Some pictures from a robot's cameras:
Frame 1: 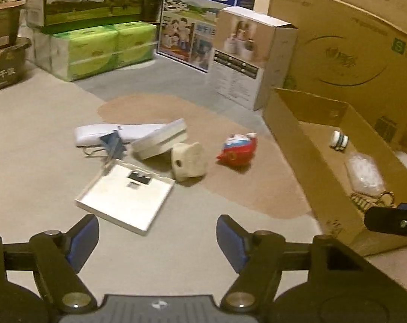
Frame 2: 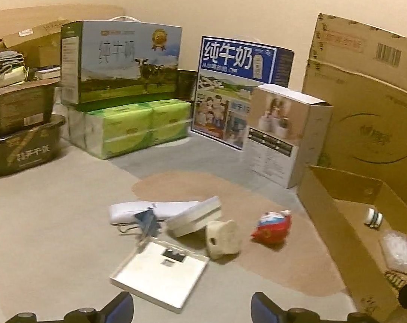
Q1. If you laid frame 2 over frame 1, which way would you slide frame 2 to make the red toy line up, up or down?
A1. up

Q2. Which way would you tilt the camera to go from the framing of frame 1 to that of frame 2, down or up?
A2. up

